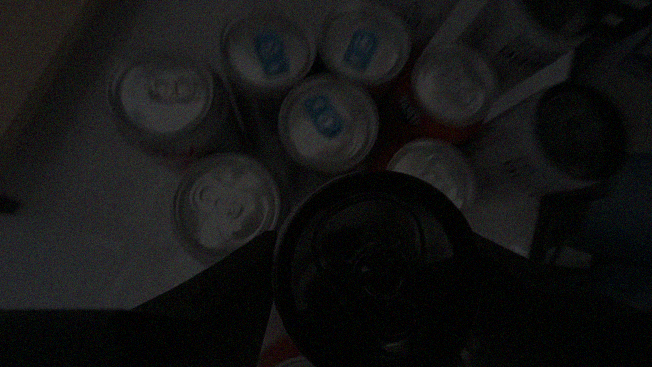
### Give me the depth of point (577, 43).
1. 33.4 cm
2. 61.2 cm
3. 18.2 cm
3.

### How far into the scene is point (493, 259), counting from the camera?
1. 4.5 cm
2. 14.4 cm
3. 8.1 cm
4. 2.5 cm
3.

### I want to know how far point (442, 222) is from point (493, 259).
1.5 cm

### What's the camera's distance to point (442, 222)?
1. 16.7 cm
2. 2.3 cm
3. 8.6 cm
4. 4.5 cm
3.

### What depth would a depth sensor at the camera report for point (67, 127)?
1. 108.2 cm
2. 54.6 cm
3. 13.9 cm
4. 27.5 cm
4.

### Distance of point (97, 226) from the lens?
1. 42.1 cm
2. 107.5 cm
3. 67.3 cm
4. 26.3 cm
4.

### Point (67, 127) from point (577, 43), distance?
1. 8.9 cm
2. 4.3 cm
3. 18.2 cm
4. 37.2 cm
4.

